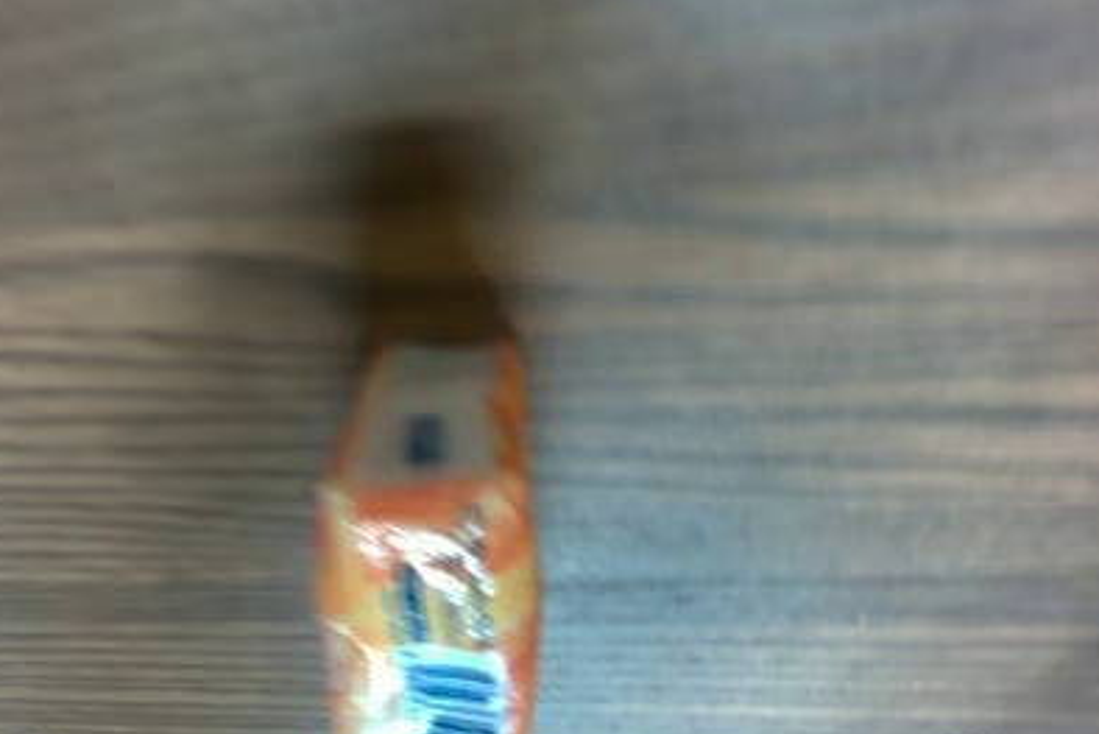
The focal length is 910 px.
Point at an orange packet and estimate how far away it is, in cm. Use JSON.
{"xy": [425, 514], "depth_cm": 11.3}
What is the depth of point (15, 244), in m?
0.15
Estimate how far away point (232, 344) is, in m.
0.16
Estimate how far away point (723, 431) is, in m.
0.16
